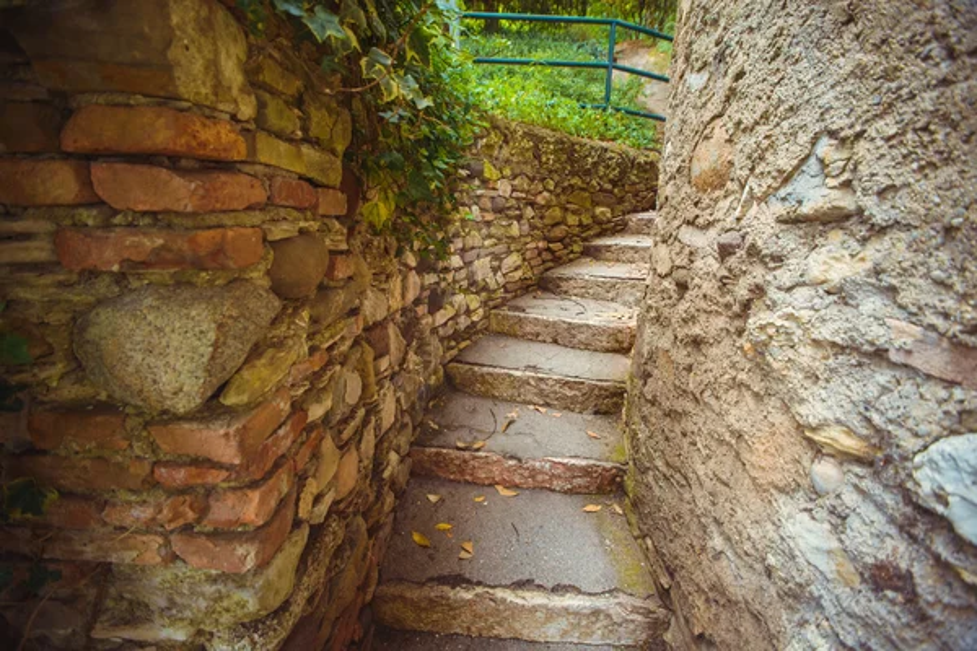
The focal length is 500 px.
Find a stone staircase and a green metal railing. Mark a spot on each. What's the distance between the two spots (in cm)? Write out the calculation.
Stone staircase: pixel (530, 480), depth ≈ 235.6 cm
Green metal railing: pixel (572, 64), depth ≈ 436.1 cm
Difference in the image plane ≈ 304.0 cm
Depth difference = 436.1 - 235.6 = 200.5 cm
Straight-line distance = √(difference in the image plane² + depth difference²) = √(304.0² + 200.5²) = 364.2 cm
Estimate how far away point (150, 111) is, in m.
1.051
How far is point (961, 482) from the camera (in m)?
0.933
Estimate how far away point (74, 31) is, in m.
1.003
